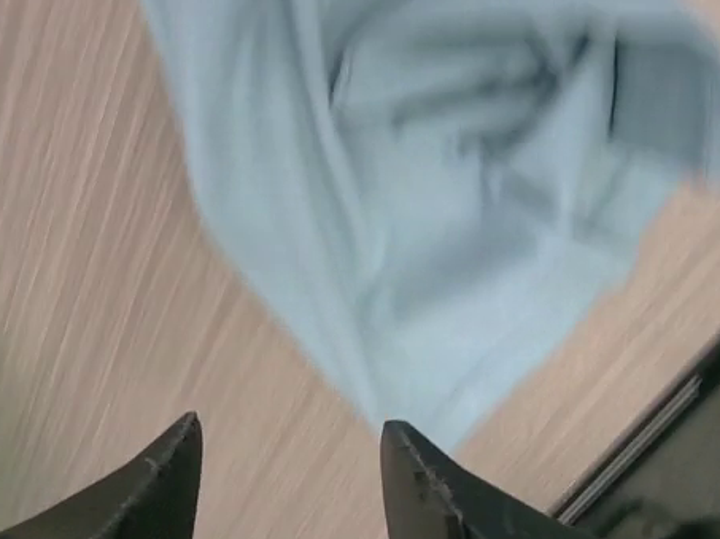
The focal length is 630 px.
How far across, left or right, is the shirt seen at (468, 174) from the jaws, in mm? About 80 mm to the right, I think.
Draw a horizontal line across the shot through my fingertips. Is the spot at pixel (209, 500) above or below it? In the shot, the spot at pixel (209, 500) is below the fingertips.
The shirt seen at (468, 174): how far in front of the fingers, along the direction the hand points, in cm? About 17.1 cm.
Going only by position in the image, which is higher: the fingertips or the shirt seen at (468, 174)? In the image, the shirt seen at (468, 174) appears higher than the fingertips.
